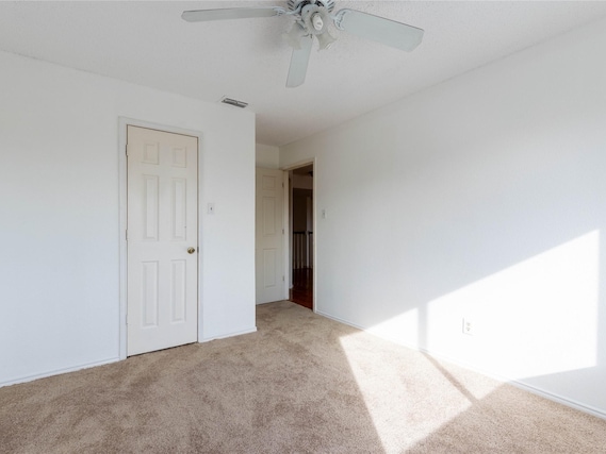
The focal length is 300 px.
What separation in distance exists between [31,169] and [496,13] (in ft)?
10.9

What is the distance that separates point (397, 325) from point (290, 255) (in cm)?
232

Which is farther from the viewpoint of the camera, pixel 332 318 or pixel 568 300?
pixel 332 318

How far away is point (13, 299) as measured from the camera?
86.2 inches

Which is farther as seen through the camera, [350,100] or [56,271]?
[350,100]

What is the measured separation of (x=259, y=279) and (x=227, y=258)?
1327mm

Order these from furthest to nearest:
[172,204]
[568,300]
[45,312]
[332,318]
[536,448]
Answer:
1. [332,318]
2. [172,204]
3. [45,312]
4. [568,300]
5. [536,448]

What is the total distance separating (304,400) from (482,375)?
141 cm

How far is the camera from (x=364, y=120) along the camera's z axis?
3303 mm

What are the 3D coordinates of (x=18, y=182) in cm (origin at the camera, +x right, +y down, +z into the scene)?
(-208, -33, 221)

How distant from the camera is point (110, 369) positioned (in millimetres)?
2419

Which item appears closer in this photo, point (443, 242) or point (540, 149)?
point (540, 149)

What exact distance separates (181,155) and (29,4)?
1.37 metres

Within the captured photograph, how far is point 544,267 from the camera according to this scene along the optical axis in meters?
2.00

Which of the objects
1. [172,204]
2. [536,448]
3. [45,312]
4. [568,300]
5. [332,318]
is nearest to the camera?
[536,448]

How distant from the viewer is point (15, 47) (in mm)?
2125

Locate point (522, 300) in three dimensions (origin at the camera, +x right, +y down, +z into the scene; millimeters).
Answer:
(1550, 519, 2101)

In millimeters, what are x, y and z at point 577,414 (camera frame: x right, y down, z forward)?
(1686, 1150, 1821)

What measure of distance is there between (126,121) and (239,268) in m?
1.73

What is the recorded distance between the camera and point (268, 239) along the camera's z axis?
4513mm

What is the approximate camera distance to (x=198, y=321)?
299 cm

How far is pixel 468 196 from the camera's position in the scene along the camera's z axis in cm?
241

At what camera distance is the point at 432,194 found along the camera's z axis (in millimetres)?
2653
